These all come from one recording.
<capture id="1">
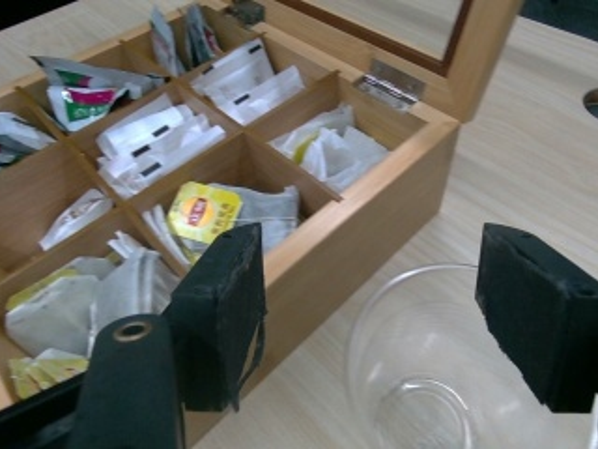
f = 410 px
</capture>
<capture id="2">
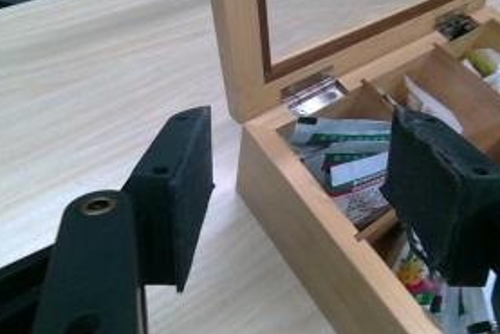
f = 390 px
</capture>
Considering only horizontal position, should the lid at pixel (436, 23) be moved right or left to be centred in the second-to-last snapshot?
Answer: left
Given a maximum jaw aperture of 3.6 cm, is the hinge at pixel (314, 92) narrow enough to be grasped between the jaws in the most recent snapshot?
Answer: yes
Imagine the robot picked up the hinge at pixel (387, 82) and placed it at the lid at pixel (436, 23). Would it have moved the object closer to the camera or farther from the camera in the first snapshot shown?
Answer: farther
